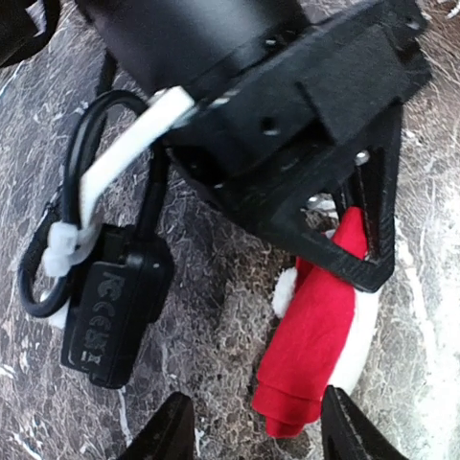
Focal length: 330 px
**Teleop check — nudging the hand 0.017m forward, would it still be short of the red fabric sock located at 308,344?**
yes

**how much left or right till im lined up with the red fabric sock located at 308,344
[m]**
0.021m to the right, approximately.

